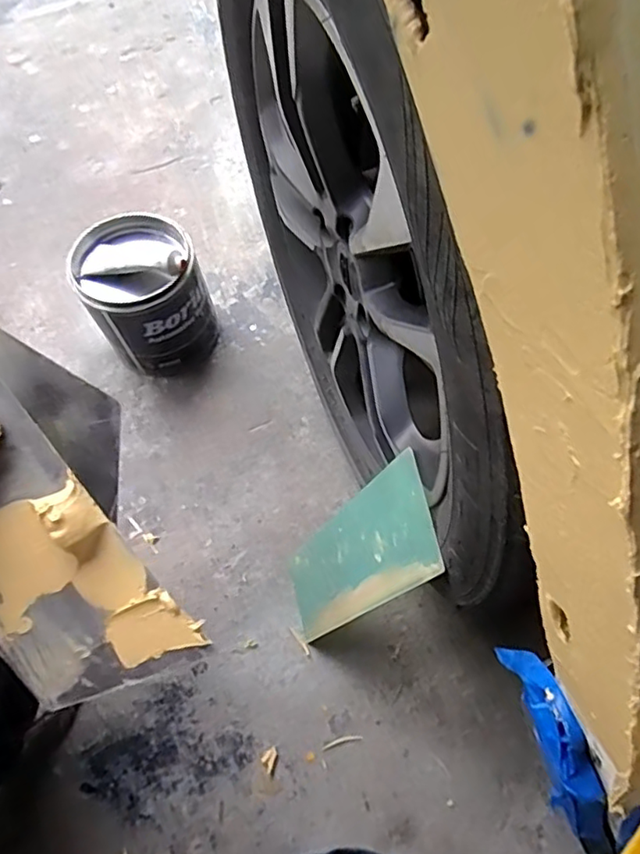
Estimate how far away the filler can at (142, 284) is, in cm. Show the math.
Endpoints: (110, 217), (170, 372)
Actual span ≈ 22.5 cm
Apparent span = sqrt((170 - 110)^2 + (372 - 217)^2) = 166 px
Focal length ≈ 600 px
Distance from the camera = focal length * actual span / apparent span = 600 * 22.5 / 166 = 81.3 cm
